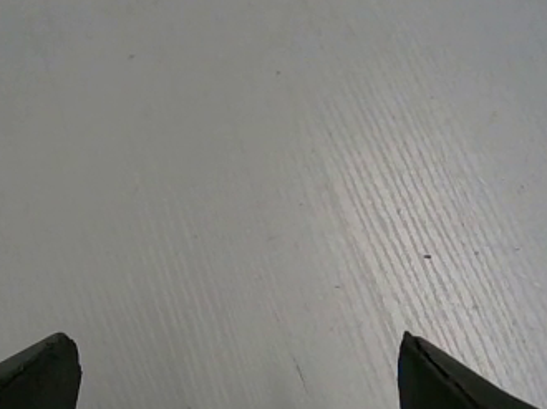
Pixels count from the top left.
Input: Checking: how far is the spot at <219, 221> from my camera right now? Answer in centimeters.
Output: 29.8 centimeters.
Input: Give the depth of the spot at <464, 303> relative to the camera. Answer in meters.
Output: Around 0.279 meters.
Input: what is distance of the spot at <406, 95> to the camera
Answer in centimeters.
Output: 30.7 centimeters.
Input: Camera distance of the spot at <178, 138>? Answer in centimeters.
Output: Depth: 31.0 centimeters.
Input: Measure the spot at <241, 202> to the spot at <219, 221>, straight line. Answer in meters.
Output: Close to 0.013 meters.
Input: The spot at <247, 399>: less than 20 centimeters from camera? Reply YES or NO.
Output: NO
